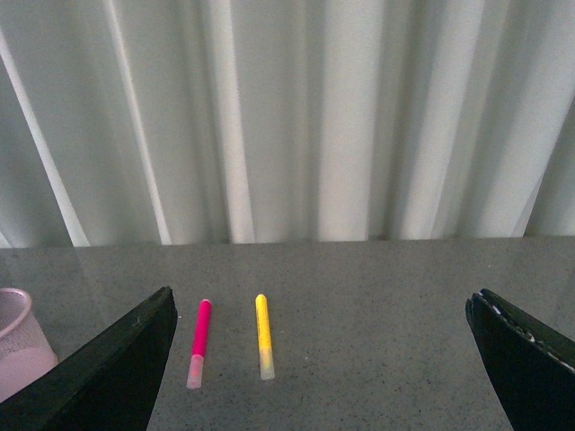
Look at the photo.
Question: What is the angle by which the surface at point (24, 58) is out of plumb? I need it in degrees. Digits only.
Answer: 4

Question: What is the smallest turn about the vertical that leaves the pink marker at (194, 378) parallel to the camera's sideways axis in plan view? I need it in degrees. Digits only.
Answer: 85

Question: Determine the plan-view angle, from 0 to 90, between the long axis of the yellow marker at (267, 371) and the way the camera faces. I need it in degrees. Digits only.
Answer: 7

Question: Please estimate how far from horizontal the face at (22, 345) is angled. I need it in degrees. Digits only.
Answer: 79

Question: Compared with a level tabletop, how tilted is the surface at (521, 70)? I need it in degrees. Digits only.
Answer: 88

